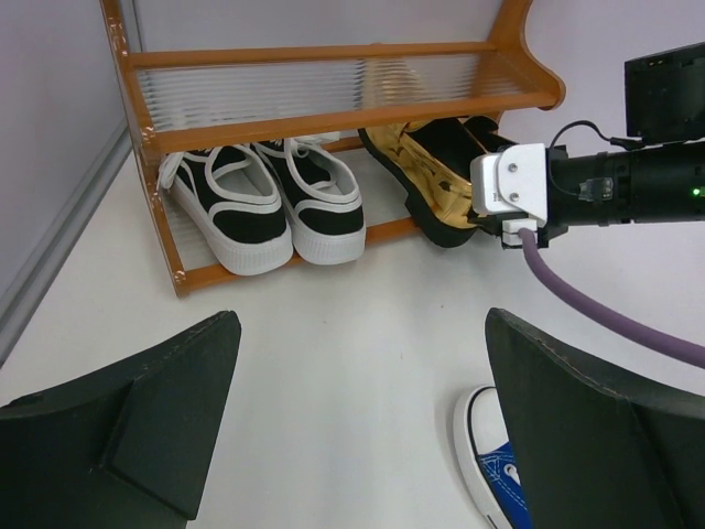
<question>If the gripper must move toward the shelf slat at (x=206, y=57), should it shift left or right in this view?
A. right
B. left</question>
<answer>B. left</answer>
<question>Which half of the picture (right or left) would you mask so that the ribbed white sole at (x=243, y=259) disappears?
A. right
B. left</question>
<answer>B. left</answer>
